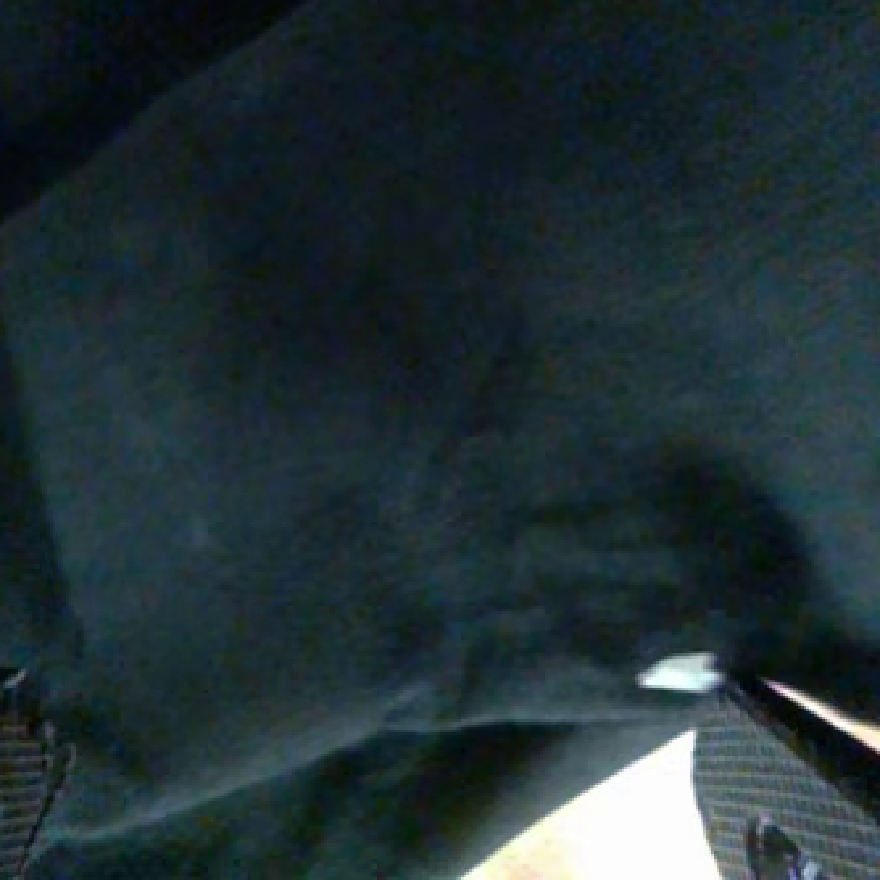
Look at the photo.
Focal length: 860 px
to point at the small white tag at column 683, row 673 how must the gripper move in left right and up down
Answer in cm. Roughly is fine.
4 centimeters to the right / 0 centimeters up.
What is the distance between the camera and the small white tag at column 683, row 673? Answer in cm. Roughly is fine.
About 10 centimeters.
